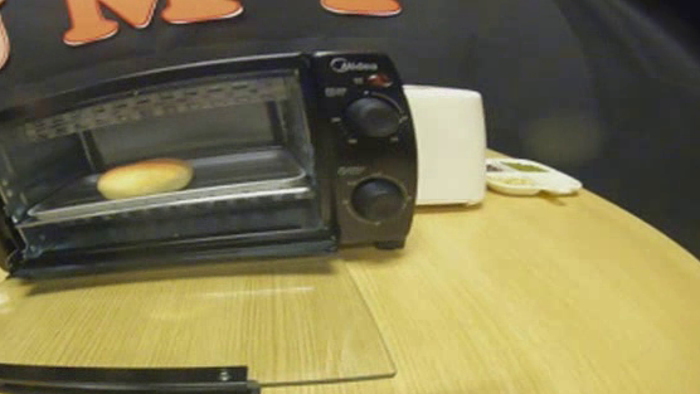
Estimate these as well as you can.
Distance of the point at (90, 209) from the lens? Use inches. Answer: around 11.1 in
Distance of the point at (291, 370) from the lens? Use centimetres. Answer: around 20.4 cm
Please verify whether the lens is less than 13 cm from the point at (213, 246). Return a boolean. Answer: false
